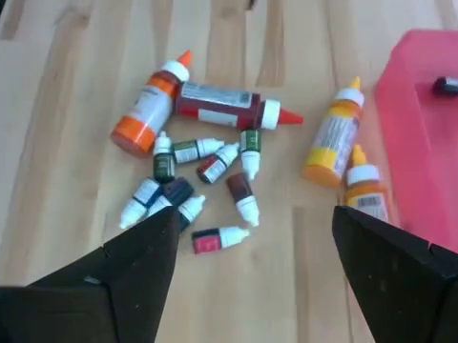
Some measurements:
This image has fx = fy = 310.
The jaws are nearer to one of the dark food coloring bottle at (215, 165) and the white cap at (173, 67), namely the dark food coloring bottle.
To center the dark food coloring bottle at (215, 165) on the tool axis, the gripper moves 2.8 cm left and 3.8 cm down.
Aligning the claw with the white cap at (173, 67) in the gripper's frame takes 6.9 cm left and 4.4 cm up.
